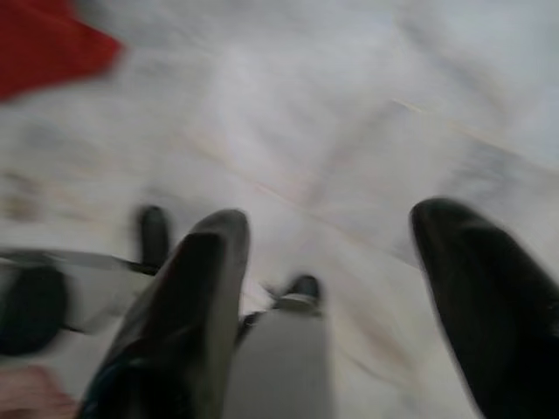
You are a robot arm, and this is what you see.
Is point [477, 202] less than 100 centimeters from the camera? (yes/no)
Yes.
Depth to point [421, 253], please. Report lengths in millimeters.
94 millimeters.
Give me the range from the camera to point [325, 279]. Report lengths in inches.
24.9 inches.
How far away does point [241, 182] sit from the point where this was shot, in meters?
0.652 meters.
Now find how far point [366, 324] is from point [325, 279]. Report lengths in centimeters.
10.6 centimeters.
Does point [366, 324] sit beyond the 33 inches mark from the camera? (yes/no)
No.
